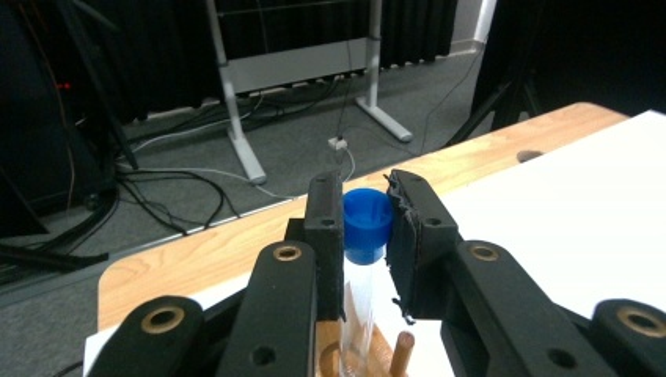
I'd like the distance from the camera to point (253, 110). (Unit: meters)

It's about 1.88 meters away.

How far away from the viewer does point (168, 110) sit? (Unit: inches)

It's about 75 inches away.

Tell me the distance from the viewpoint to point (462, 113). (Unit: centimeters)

I'd estimate 187 centimeters.

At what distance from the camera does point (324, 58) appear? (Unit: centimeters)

Roughly 167 centimeters.

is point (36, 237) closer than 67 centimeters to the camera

no

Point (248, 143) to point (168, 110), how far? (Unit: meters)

~0.60 meters

